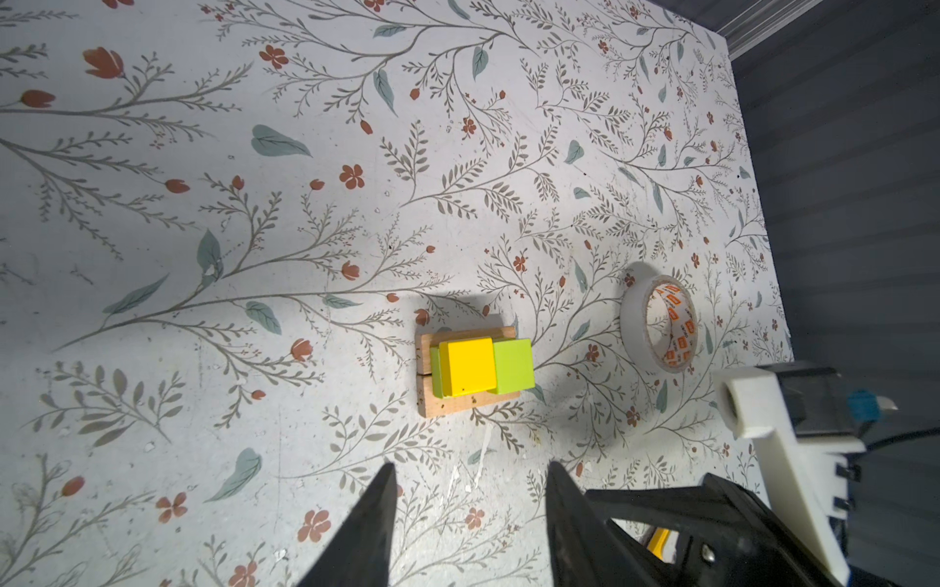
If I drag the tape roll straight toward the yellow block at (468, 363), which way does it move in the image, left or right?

left

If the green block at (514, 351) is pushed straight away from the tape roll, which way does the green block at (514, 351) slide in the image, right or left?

left

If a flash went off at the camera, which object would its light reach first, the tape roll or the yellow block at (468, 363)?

the yellow block

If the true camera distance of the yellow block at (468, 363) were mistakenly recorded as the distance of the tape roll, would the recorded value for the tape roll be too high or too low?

too low

